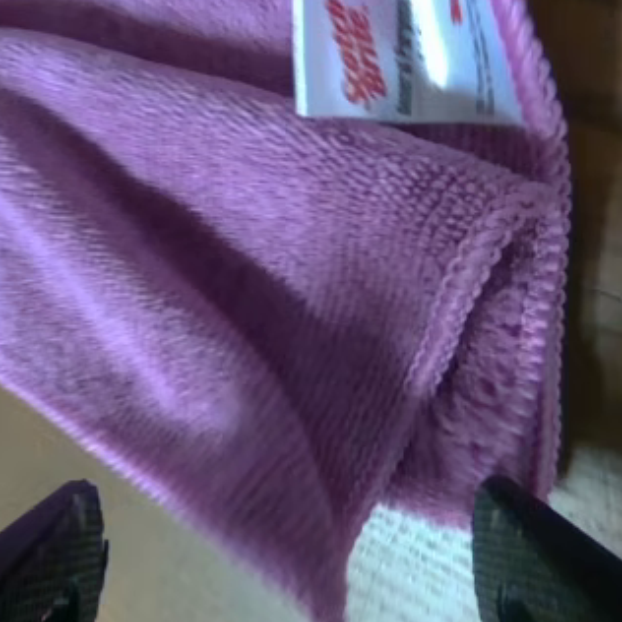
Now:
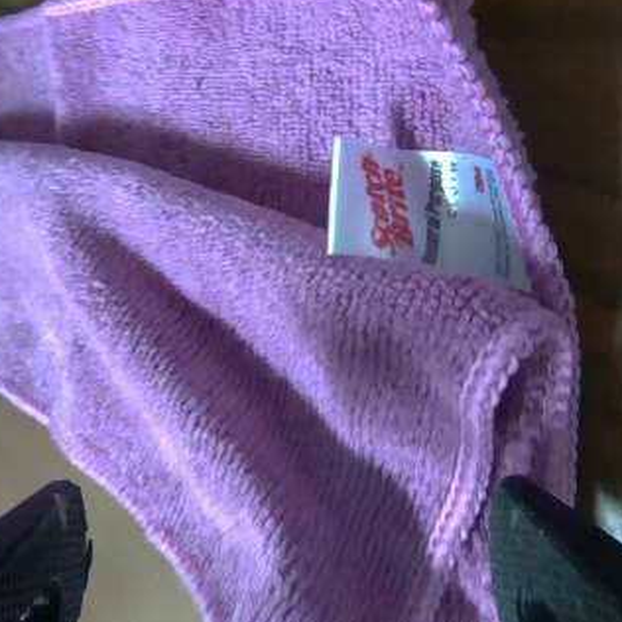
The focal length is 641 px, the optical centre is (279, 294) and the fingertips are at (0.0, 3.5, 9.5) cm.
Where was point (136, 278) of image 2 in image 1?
[73, 162]
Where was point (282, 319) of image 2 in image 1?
[252, 197]
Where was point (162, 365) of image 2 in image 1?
[111, 252]
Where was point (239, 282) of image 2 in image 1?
[199, 161]
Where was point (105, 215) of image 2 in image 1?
[31, 87]
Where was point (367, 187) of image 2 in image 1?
[333, 32]
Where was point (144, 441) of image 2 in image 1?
[82, 344]
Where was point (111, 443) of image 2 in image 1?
[37, 351]
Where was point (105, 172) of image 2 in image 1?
[24, 48]
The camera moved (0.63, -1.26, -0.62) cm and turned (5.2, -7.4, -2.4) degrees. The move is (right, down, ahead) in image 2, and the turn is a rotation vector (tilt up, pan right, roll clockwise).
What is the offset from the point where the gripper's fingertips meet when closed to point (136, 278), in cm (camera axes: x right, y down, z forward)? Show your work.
Match in image 1: (73, 162)
Lens distortion: small
With the camera's turn undone = (73, 162) rotated by (-5.2, 7.4, 2.4) degrees = (168, 219)
Shift in y = 219 − 278 = -59 px
Pixels from centre = 219 − 294 = -75 px
Depth = (focal length × move down − pixels from centre × move ahead) / shift = (641 × (-1.26) − (-75) × (-0.62)) / (-59) = (-807.66 − 46.5) / (-59) = -854.16 / (-59) = 14.5 cm
Right of the camera = (x − centre x) × depth / focal length = (136 − 279) × 14.5 / 641 = -3.2 cm
Down from the camera = (y − centre y) × depth / focal length = (278 − 294) × 14.5 / 641 = -0.4 cm
Offset = (right, down, depth) − fingertips = (-3.2, -0.4, 14.5) − (0.0, 3.5, 9.5) = (-3.2, -3.9, 5.0) cm
Between the fingers? no
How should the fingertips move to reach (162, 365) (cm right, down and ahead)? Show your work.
Match in image 1: (111, 252)
Lens distortion: small
With the camera's turn undone = (111, 252) rotated by (-5.2, 7.4, 2.4) degrees = (198, 306)
Shift in y = 306 − 365 = -59 px
Pixels from centre = 306 − 294 = 12 px
Depth = (focal length × move down − pixels from centre × move ahead) / shift = (641 × (-1.26) − 12 × (-0.62)) / (-59) = (-807.66 − (-7.44)) / (-59) = -800.22 / (-59) = 13.6 cm
Right of the camera = (x − centre x) × depth / focal length = (162 − 279) × 13.6 / 641 = -2.5 cm
Down from the camera = (y − centre y) × depth / focal length = (365 − 294) × 13.6 / 641 = 1.5 cm
Offset = (right, down, depth) − fingertips = (-2.5, 1.5, 13.6) − (0.0, 3.5, 9.5) = (-2.5, -2.0, 4.1) cm
Between the fingers? no
